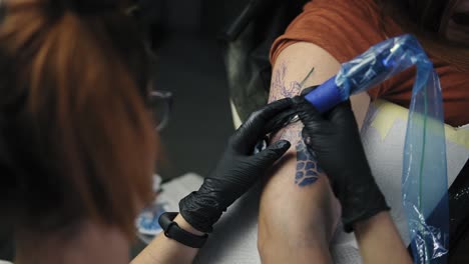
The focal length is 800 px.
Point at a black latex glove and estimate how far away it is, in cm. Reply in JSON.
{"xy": [236, 169], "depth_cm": 101.4}
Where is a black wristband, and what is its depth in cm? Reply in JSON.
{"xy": [179, 231], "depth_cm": 101.5}
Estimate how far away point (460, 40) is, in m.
1.119
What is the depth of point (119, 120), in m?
0.729
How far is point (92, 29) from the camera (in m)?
0.706
